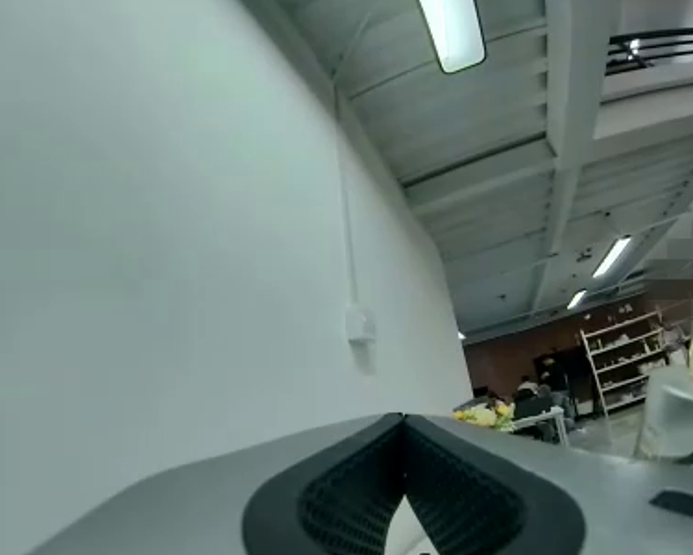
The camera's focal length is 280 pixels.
[INFO] the point at (610, 80) depth (from camera): 1.14 m
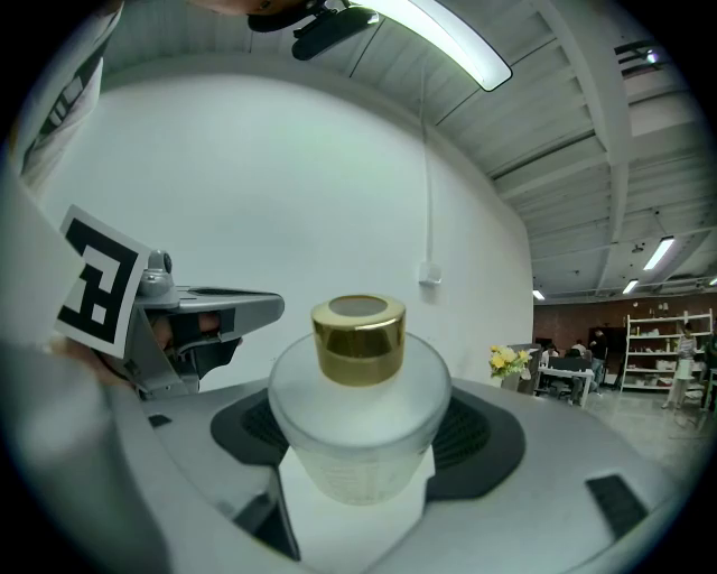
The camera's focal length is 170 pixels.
[INFO] the point at (323, 150) depth (from camera): 0.53 m
